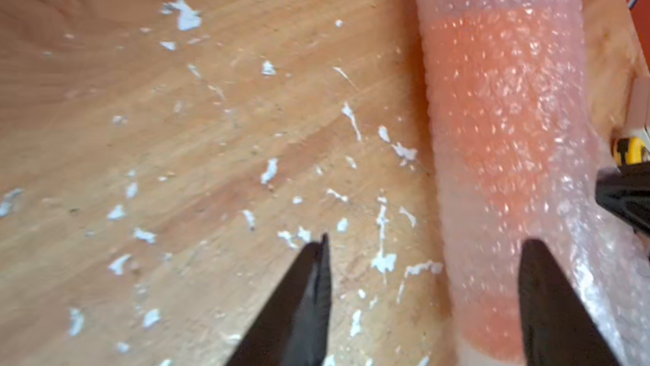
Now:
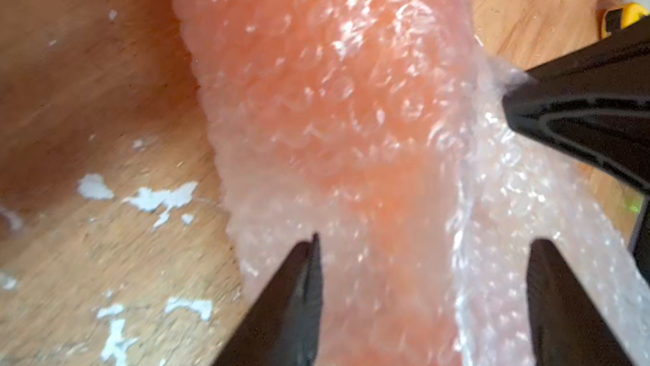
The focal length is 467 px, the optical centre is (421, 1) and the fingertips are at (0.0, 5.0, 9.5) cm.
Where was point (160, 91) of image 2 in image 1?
[410, 96]
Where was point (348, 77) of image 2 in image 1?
[512, 124]
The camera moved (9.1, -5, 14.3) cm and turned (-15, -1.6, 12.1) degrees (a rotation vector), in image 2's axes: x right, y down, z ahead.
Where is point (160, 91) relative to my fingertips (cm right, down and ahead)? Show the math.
Match in image 1: (410, 96)
Lens distortion: small
Without the rotation = (410, 96) rotated by (15, 1.6, -12.1) degrees = (430, -28)
Parallax in x = 430 - 160 = 270 px
Pixels from centre = 430 - 421 = 9 px
Depth = (focal length · move right - pixels from centre · move ahead) / parallax = (467 · 9.1 - 9 · 14.3) / 270 = (4249.7 - 128.7) / 270 = 4121 / 270 = 15.3 cm
Right of the camera ≈ -8.6 cm
Down from the camera ≈ 2.8 cm
From the fingertips = (right, down, depth) - fingertips = (-8.6, 2.8, 15.3) - (0.0, 5.0, 9.5) = (-8.6, -2.2, 5.8) cm
Between the fingers? no
